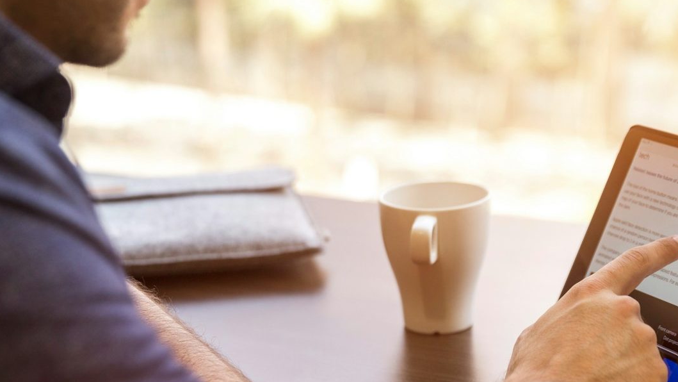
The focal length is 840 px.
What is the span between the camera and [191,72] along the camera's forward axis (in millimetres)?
4832

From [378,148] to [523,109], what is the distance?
0.81 metres

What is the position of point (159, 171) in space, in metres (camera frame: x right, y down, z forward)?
(-1.01, -0.11, 4.80)

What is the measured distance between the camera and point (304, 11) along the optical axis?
4.22m

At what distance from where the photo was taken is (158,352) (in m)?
0.47

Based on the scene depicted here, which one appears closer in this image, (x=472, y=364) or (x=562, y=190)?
(x=472, y=364)

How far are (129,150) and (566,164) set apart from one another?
2466mm

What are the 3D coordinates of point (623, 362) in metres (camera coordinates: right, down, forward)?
(0.23, 0.14, 0.67)

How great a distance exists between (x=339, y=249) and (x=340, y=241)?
1.2 inches

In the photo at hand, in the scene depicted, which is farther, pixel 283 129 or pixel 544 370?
pixel 283 129

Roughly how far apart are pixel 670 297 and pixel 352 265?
46cm

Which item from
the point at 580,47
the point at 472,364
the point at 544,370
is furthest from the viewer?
the point at 580,47

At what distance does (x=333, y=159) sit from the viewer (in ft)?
15.2

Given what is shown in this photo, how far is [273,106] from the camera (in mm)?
4764

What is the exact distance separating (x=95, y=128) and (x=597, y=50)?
284cm

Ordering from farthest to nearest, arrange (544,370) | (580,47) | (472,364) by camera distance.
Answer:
1. (580,47)
2. (472,364)
3. (544,370)

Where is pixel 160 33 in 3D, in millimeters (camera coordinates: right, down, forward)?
(-991, -877, 4794)

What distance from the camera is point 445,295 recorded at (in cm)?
88

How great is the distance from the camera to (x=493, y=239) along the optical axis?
3.81 feet

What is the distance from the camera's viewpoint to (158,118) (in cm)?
495

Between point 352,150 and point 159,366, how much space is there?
4.15 m

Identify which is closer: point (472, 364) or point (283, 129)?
point (472, 364)

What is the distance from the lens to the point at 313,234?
1.10 metres
